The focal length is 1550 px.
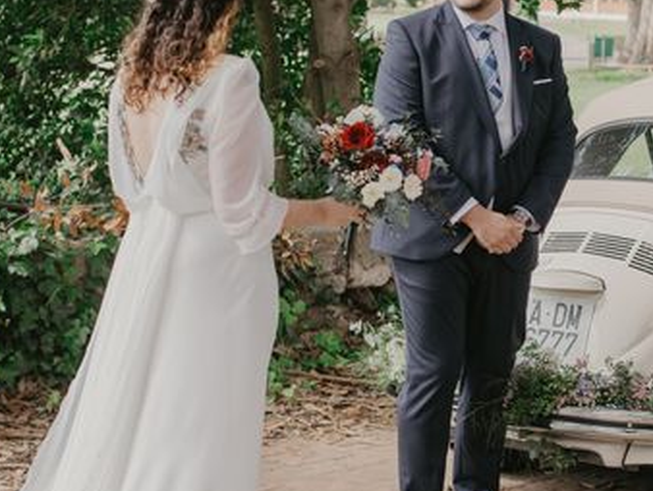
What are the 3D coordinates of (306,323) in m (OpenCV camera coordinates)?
(-0.12, 0.47, 9.38)

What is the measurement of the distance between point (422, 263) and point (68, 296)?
2.84 meters

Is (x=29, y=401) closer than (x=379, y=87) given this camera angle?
No

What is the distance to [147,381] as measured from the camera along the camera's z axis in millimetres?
4635

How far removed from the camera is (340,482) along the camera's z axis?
6.93 m

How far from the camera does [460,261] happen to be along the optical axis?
5.65m

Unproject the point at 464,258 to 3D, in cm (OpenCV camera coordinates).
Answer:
(51, 5, 567)

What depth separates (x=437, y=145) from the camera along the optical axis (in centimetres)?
569

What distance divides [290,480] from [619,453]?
167 centimetres

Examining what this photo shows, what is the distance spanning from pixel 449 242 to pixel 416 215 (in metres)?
0.15

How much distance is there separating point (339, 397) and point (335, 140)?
11.4 feet

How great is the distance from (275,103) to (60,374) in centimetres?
322

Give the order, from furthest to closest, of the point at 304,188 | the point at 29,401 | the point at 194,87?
the point at 304,188 > the point at 29,401 > the point at 194,87

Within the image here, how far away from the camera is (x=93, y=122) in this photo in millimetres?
10339

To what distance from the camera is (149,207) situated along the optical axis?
186 inches

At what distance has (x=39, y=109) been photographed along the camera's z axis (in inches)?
397

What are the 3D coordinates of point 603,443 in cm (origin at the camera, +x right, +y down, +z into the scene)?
(106, 76, 593)

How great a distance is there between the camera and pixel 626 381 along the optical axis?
233 inches

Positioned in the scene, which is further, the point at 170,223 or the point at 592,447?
the point at 592,447

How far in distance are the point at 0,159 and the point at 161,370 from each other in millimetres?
5837

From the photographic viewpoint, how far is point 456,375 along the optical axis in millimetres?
5706

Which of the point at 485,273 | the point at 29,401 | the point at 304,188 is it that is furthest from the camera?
the point at 304,188

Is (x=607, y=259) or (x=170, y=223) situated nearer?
(x=170, y=223)
